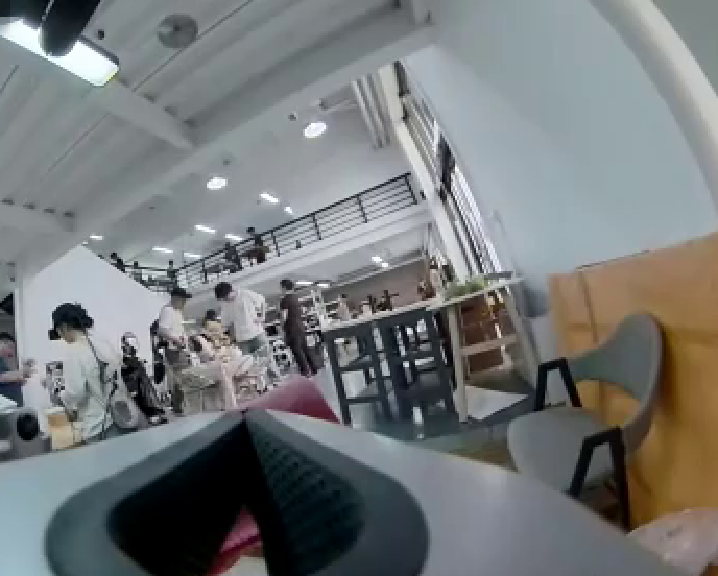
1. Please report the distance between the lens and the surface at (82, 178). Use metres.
Roughly 2.1 m.
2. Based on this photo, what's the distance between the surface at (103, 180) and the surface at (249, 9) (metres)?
Roughly 2.2 m.
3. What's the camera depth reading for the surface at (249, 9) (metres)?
Roughly 1.4 m.
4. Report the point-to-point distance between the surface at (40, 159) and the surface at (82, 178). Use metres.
Roughly 0.5 m.
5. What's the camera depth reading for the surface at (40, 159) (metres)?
Roughly 1.6 m.
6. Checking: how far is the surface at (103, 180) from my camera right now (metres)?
Roughly 2.3 m.
